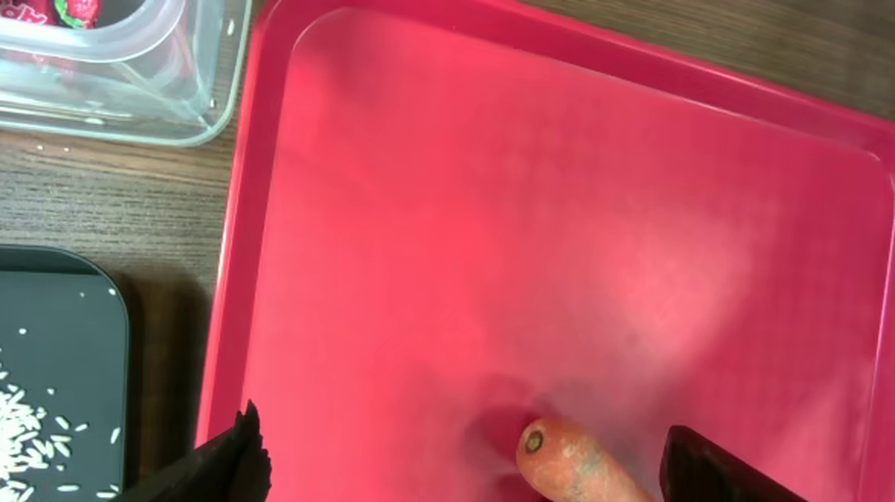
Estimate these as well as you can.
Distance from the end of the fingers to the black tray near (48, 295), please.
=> About 19.0 centimetres.
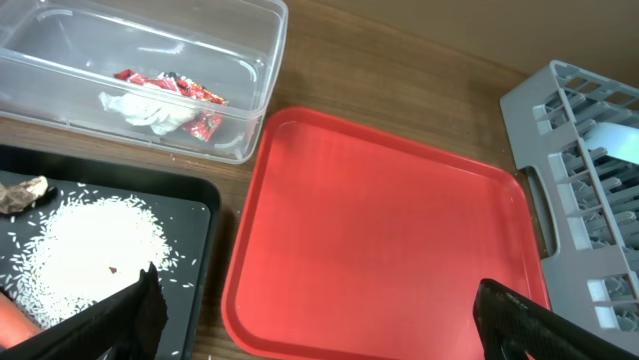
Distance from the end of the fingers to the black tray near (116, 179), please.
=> About 31.0 centimetres.
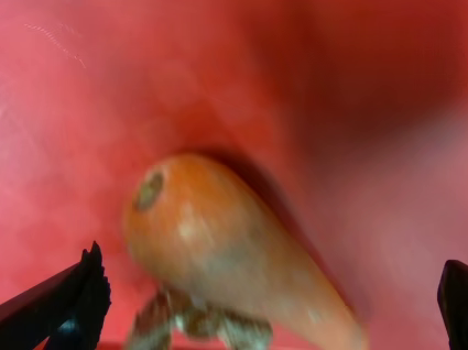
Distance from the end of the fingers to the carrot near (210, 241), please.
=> About 1.9 centimetres.
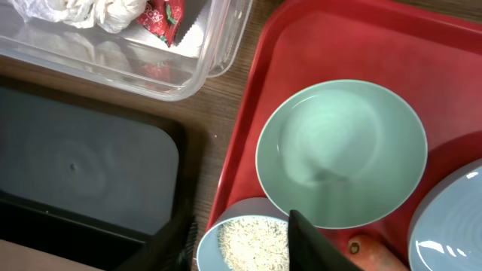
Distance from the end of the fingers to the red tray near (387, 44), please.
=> About 18.4 centimetres.
